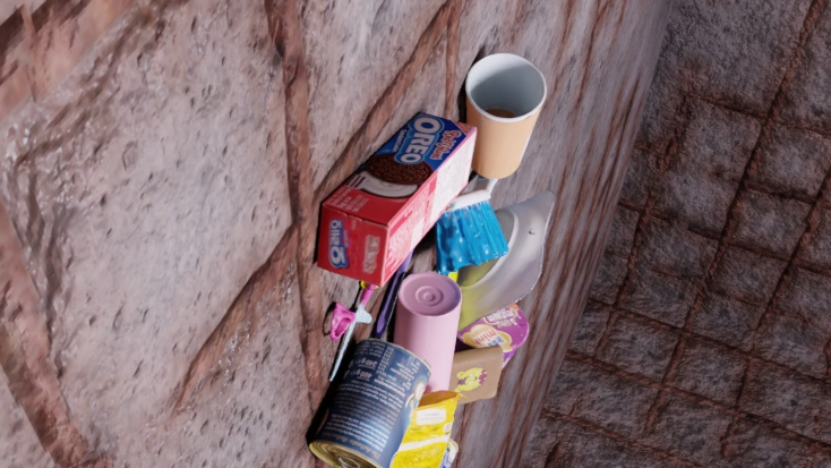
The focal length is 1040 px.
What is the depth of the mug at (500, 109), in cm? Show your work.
Edges: (505, 53), (505, 177)
Physical size: about 12.6 cm
Apparent size = 177 - 53 = 124 px
Depth = focal length * physical size / apparent size = 1040 * 12.6 / 124 = 105.7 cm
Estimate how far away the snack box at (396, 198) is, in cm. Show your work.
Edges: (454, 121), (330, 272)
Physical size: about 15.5 cm
Apparent size = sqrt((454 - 330)^2 + (272 - 121)^2) = 195 px
Depth = focal length * physical size / apparent size = 1040 * 15.5 / 195 = 82.7 cm
